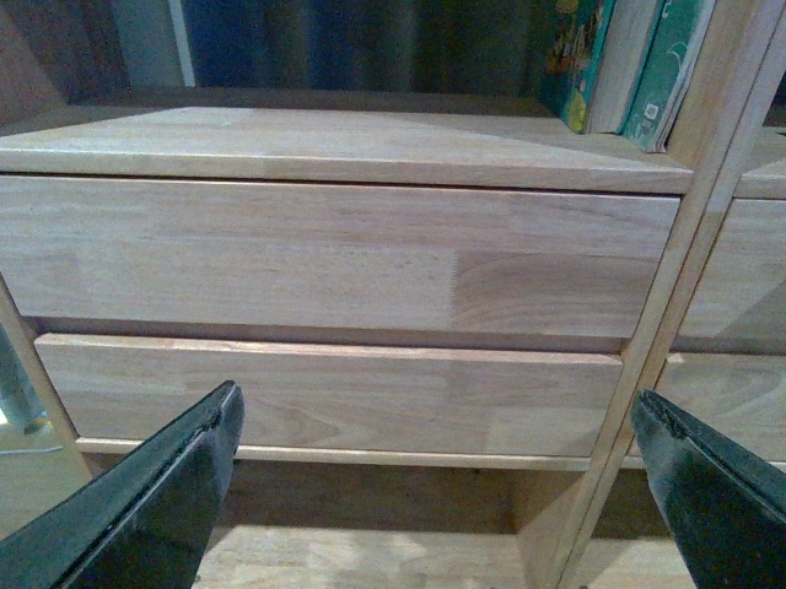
The side-to-side move that centers the gripper on the drawer fronts near (x=330, y=258) is 0.060 m to the left.
In image space, the end effector points at the teal book near (x=614, y=63) after moving up.
The forward offset of the teal book near (x=614, y=63) from the gripper's fingertips along the gripper's axis is 0.378 m.
